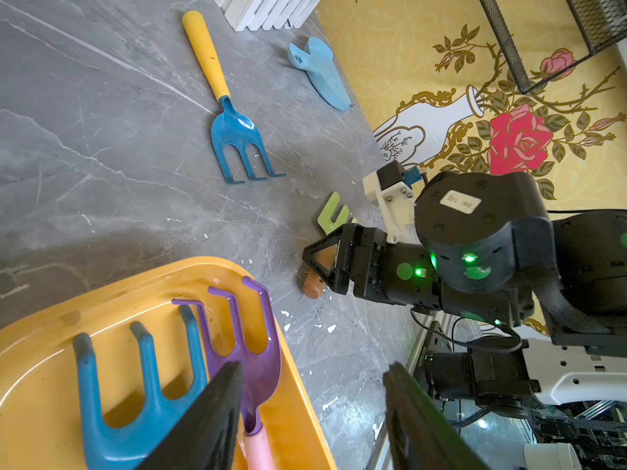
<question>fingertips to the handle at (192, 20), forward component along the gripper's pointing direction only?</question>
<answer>about 319 millimetres</answer>
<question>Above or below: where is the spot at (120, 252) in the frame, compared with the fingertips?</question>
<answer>above</answer>
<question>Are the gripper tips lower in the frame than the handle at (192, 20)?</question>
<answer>yes</answer>
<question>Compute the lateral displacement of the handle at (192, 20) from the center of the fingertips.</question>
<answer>left: 137 millimetres</answer>
